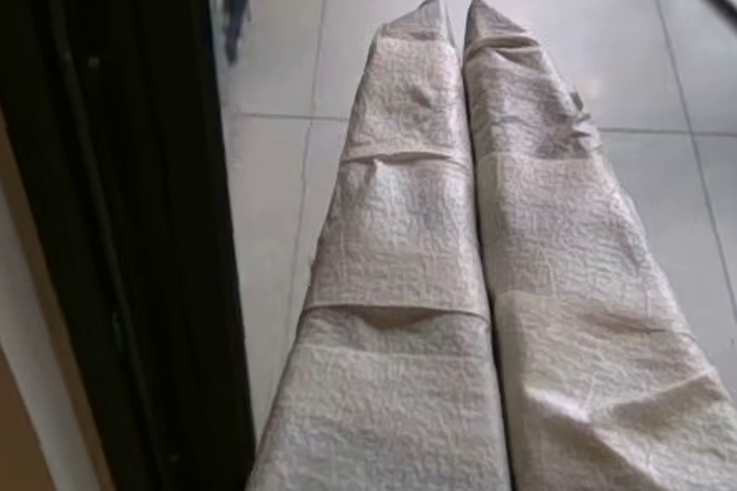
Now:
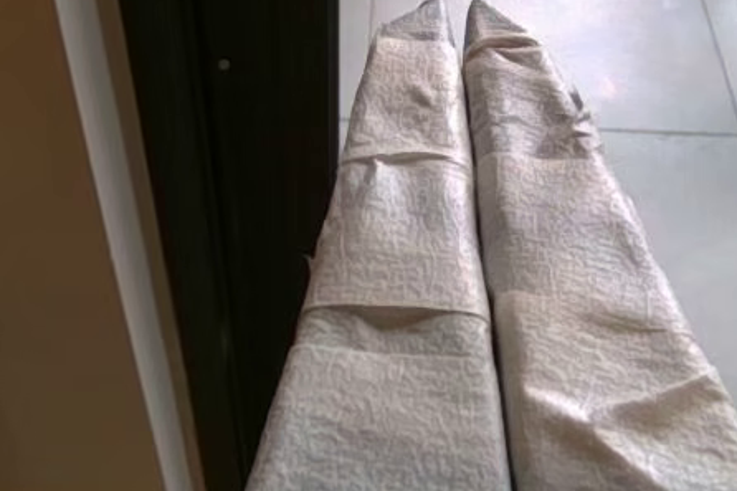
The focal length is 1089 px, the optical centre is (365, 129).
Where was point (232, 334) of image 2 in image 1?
[130, 329]
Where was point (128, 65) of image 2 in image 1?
out of view
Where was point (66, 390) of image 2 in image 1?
out of view
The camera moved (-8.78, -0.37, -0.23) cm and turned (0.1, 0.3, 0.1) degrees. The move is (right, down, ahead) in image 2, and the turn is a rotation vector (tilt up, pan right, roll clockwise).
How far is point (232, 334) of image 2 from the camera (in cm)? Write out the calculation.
Match in image 1: (130, 329)
Lens distortion: small
With the camera's turn undone = (130, 329) rotated by (-0.1, -0.3, -0.1) degrees = (124, 332)
Parallax in x = 124 - 232 = -108 px
Pixels from centre = 124 - 365 = -241 px
Depth = (focal length * move right - pixels from centre * move ahead) / parallax = (1089 * (-8.78) - (-241) * (-0.23)) / (-108) = (-9561.42 - 55.43) / (-108) = -9616.85 / (-108) = 89.0 cm
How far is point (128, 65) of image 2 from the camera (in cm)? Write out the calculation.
Match in image 1: out of view, so can't triangulate
Depth: about 63.6 cm
